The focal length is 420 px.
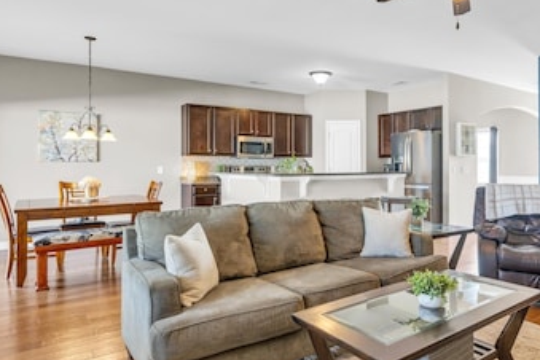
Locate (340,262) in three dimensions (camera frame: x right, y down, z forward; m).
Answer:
(0.54, 0.60, 3.12)

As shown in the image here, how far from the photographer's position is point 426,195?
6.57 m

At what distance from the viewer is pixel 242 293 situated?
2.42 m

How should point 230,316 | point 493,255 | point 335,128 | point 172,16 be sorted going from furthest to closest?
point 335,128, point 172,16, point 493,255, point 230,316

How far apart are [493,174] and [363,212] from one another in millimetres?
6652

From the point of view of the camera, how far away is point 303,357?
242 centimetres

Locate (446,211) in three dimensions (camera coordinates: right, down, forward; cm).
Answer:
(293, 50, 660)

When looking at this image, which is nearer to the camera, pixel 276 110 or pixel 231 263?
pixel 231 263

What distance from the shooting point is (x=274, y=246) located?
9.85 ft

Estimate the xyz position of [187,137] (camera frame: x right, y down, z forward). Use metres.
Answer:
(-1.31, -0.74, 7.41)

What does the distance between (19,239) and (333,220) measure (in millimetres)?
3035

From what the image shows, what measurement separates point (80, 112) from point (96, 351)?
15.1 feet

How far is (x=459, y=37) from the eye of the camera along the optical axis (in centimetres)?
442

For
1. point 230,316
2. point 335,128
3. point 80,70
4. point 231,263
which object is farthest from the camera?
point 335,128

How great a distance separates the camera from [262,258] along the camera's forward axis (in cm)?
297

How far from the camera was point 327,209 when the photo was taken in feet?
11.0

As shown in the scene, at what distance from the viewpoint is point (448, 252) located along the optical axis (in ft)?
17.0

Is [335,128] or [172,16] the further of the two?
[335,128]

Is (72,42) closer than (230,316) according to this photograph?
No

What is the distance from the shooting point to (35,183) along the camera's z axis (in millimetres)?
6577

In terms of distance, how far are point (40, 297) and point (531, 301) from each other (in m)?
3.90

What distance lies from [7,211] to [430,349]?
446 cm

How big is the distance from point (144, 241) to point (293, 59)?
12.5ft
